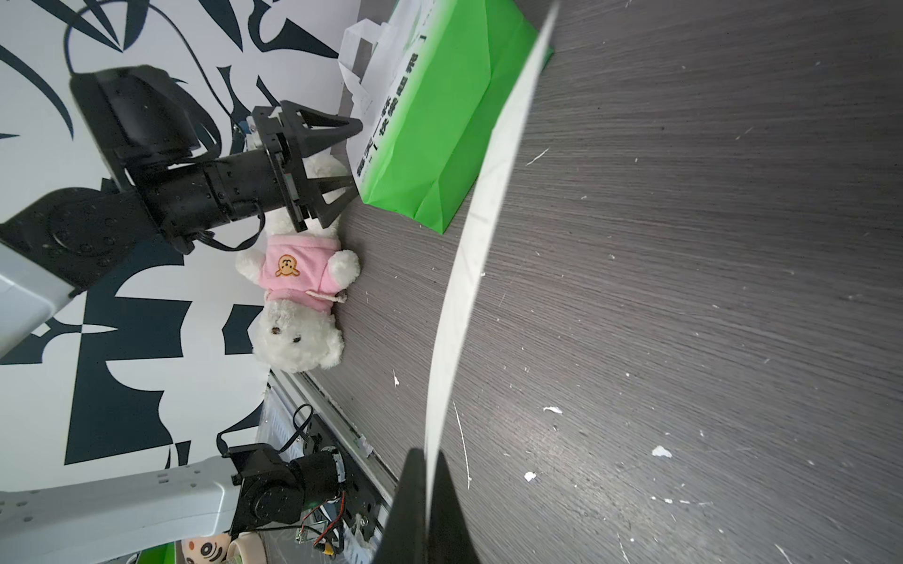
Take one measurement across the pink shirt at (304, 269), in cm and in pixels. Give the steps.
True size ≈ 10.4 cm
Opposite edges: (265, 261), (331, 275)
Size in the image = √((331 - 265)² + (275 - 261)²) = 67 px
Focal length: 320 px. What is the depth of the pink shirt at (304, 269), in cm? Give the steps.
Depth = focal length × true size / size in the image = 320 × 10.4 / 67 = 49.7 cm
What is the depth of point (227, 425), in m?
0.663
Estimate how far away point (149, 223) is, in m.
0.258
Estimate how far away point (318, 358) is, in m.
0.493
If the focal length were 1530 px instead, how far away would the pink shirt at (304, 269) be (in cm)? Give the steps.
Depth = focal length × true size / size in the image = 1530 × 10.4 / 67 = 237.5 cm
